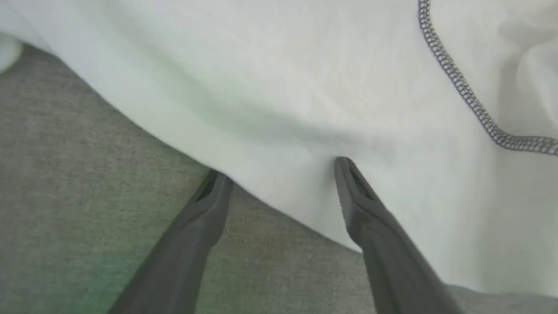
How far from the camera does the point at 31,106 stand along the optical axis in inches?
3.14

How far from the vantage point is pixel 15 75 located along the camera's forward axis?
0.079 m

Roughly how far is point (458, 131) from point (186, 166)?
0.406 feet

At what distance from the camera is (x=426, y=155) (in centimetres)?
11.8

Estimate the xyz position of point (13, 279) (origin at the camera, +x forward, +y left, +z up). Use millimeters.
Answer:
(75, 81, -38)

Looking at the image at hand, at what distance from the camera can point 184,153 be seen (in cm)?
8.9

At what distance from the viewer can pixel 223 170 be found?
0.093m

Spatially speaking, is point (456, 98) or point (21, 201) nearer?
point (21, 201)

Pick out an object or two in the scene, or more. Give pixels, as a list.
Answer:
- garment (264, 72)

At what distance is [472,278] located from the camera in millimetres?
118

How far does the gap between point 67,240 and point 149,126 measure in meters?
0.044

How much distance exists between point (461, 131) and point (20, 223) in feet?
0.581

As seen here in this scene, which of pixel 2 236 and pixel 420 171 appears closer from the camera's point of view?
pixel 2 236

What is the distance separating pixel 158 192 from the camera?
0.285 feet

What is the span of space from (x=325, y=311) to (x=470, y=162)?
0.316 ft

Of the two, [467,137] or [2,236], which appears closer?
[2,236]

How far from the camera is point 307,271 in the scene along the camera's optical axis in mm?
98

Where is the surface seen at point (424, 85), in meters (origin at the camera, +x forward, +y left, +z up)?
(0.123, -0.069, 0.034)
